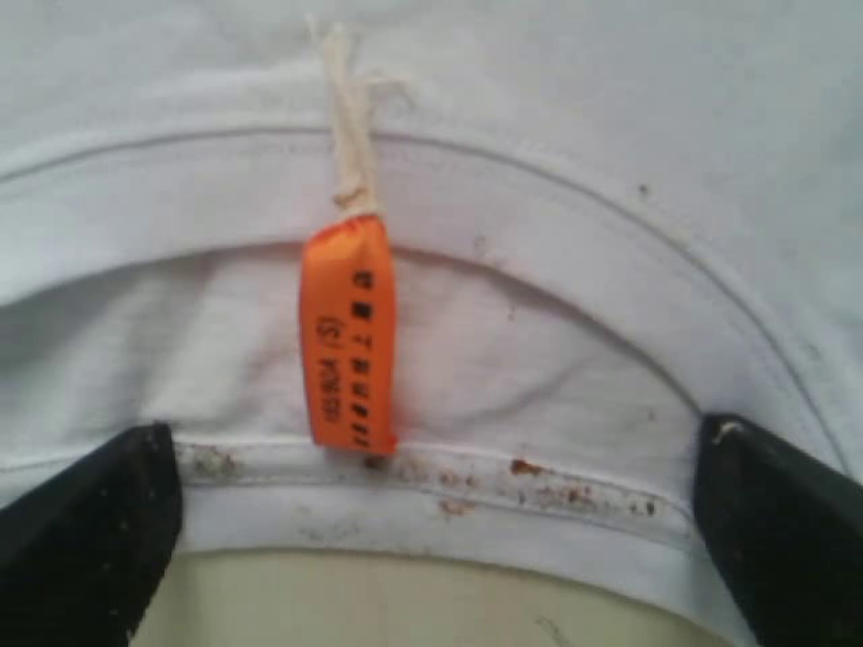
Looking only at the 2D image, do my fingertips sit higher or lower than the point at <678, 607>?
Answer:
higher
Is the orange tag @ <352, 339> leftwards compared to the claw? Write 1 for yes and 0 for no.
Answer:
1
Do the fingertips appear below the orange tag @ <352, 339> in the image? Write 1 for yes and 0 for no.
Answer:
1
